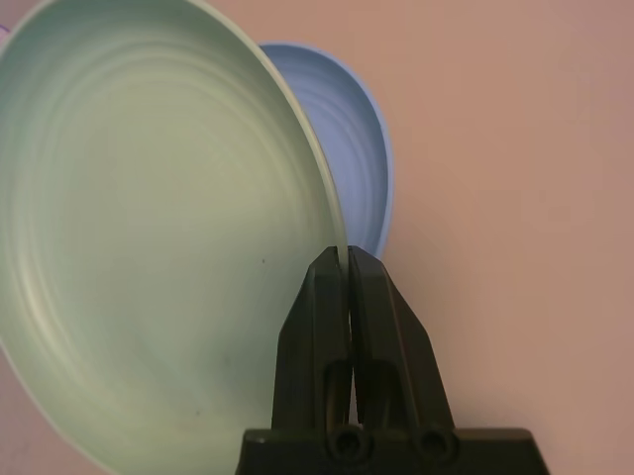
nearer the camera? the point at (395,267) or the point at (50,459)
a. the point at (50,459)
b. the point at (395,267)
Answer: b. the point at (395,267)
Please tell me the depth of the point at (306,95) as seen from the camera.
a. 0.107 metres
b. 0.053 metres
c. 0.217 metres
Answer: c. 0.217 metres
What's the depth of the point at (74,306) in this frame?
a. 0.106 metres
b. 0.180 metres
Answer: b. 0.180 metres
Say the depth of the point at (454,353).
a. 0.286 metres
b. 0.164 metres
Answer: b. 0.164 metres
